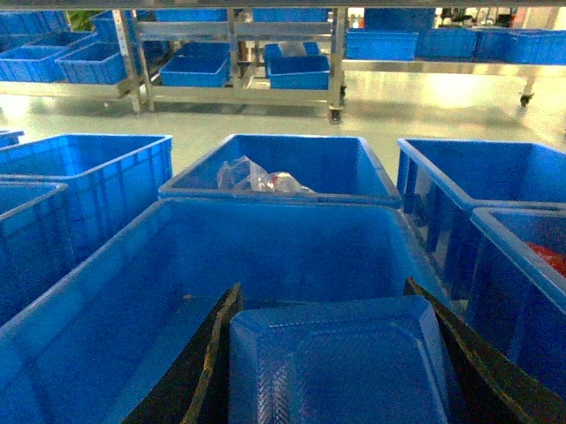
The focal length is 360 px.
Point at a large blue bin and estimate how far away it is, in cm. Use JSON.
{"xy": [348, 162], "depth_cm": 91.0}
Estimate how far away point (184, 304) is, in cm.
52.0
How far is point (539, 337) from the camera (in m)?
0.325
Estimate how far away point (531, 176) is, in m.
0.872
